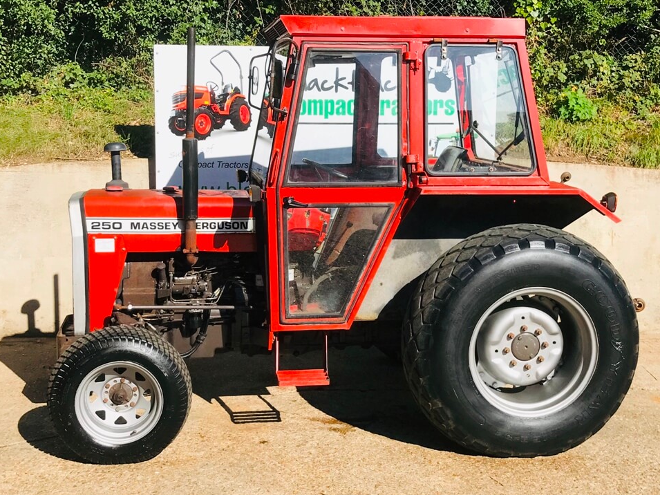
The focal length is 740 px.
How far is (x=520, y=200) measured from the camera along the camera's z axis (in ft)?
13.7

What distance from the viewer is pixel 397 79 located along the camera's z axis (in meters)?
3.97

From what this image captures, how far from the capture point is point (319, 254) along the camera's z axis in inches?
164

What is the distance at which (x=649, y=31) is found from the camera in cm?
910

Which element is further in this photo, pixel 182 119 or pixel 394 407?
pixel 182 119

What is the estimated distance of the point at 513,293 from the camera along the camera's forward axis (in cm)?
397

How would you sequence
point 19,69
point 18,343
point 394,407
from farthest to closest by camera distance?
point 19,69 → point 18,343 → point 394,407

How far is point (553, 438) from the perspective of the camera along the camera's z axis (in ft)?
13.2

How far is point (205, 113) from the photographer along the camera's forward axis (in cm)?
677

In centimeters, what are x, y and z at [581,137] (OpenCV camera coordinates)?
(244, -106, 722)

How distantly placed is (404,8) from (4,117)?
4830 mm

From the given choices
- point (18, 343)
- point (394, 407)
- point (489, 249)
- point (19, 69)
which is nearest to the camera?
point (489, 249)

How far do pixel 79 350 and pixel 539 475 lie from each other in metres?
2.51

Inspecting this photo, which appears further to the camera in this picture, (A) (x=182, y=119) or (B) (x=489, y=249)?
(A) (x=182, y=119)

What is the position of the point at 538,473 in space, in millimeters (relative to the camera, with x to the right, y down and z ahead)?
(1097, 1190, 3931)

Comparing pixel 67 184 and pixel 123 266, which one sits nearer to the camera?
pixel 123 266

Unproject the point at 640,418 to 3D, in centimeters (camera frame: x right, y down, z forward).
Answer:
(196, 108, 469)

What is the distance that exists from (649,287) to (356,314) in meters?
3.37

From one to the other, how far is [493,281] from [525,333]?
1.54ft

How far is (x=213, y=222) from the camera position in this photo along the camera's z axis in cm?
436

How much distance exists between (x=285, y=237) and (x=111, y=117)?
4543 millimetres

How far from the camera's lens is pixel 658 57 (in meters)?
8.66

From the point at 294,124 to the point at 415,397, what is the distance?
63.4 inches
